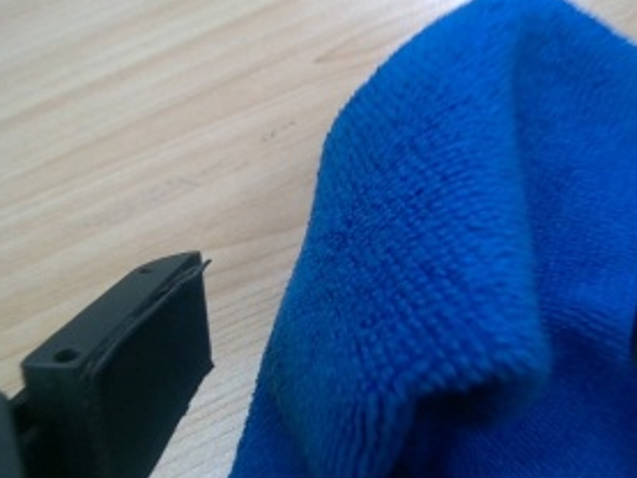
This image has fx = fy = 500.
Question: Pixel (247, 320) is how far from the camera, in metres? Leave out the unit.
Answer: 0.150

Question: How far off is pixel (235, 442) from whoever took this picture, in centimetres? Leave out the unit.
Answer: 13.3

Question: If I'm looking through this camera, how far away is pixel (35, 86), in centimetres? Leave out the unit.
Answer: 22.9

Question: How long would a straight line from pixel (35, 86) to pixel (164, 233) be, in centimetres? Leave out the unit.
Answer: 11.1

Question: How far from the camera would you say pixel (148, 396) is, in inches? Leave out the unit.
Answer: 2.9

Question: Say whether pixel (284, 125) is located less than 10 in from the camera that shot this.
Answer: yes

